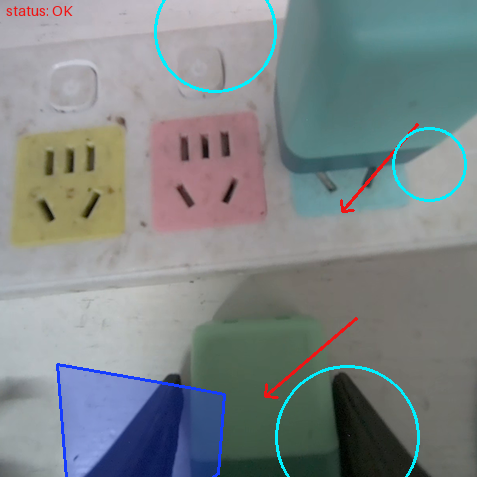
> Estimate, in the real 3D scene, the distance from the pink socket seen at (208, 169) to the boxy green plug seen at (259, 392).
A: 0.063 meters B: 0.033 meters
A: 0.063 meters
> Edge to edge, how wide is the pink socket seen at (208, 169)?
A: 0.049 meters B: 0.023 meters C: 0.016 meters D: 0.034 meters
D: 0.034 meters
